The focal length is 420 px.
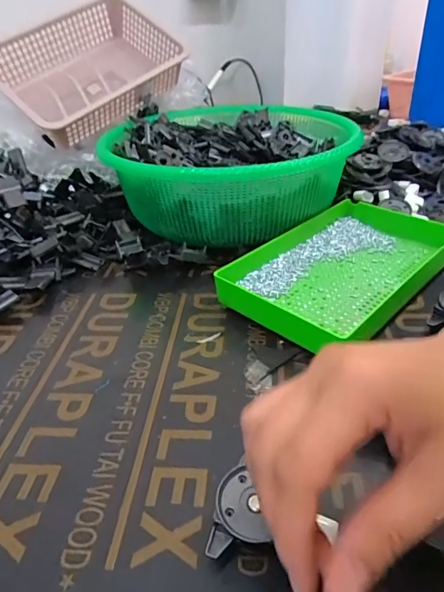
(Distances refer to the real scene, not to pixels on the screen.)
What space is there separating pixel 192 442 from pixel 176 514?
0.167ft

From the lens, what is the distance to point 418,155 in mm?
623

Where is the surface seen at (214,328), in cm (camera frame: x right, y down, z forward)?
(-0.6, 3.1, 39.8)

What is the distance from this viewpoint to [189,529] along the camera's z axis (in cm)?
24.7

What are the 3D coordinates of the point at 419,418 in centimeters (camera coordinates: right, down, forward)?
(7.0, 4.3, 14.7)

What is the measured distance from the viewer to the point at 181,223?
473mm

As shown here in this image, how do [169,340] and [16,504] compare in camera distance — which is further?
[169,340]

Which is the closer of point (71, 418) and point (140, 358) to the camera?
point (71, 418)

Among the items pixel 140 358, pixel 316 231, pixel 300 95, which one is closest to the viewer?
pixel 140 358

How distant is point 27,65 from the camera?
64.9 centimetres

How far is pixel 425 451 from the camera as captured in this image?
0.475 feet

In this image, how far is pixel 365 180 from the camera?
581 mm

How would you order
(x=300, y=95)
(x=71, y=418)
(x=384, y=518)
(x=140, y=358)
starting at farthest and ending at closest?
(x=300, y=95), (x=140, y=358), (x=71, y=418), (x=384, y=518)

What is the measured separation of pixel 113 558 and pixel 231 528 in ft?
0.238

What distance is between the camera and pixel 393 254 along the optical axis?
46.8 cm

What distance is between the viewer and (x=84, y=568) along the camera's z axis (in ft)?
0.773

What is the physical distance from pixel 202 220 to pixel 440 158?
1.350 feet

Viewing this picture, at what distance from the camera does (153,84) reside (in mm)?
657

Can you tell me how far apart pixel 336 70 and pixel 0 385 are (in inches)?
48.45

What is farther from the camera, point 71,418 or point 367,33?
point 367,33

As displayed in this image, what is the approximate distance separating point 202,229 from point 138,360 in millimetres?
174

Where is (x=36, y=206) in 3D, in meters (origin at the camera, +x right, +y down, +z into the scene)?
(-0.226, -0.109, 0.520)

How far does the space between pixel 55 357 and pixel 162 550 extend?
7.80 inches
